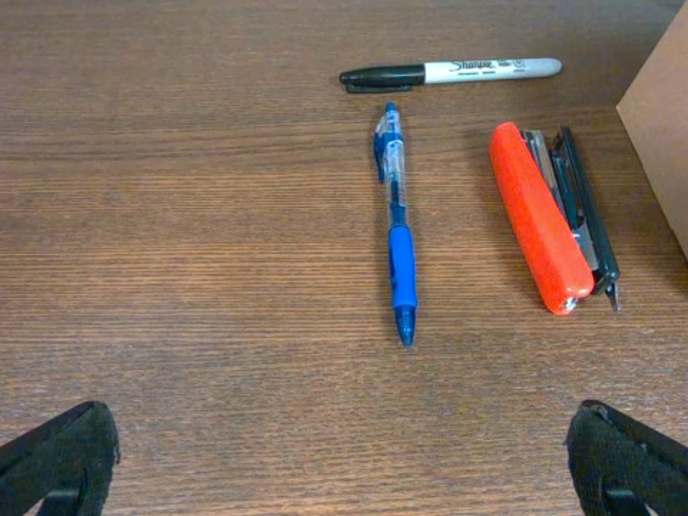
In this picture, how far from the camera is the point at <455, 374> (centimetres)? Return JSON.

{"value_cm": 19.7}

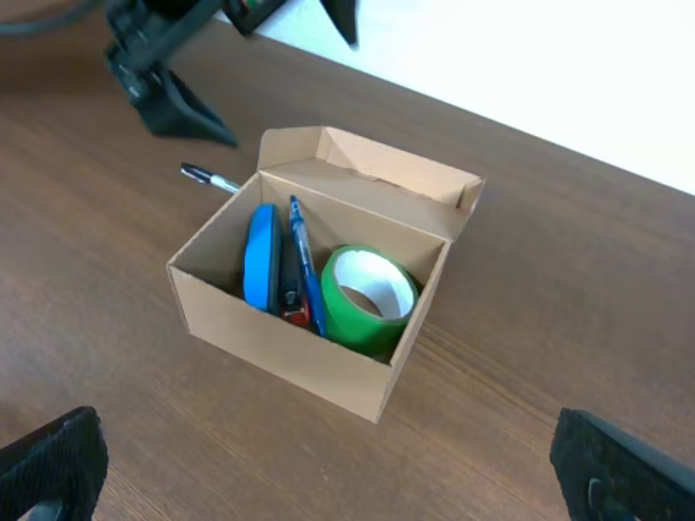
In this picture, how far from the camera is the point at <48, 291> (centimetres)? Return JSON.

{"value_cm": 45.8}

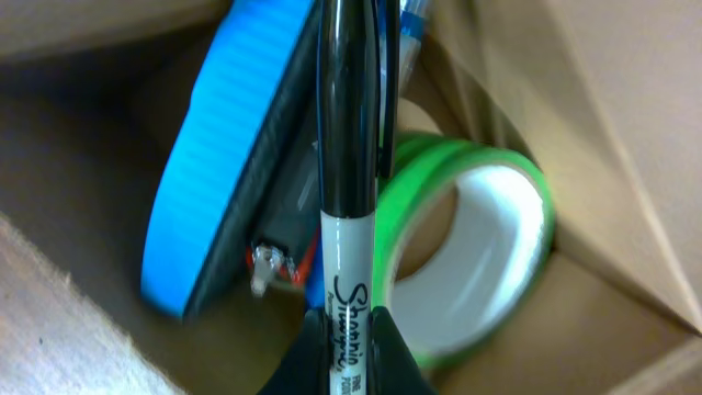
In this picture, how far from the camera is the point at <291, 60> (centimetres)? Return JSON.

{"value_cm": 10.2}

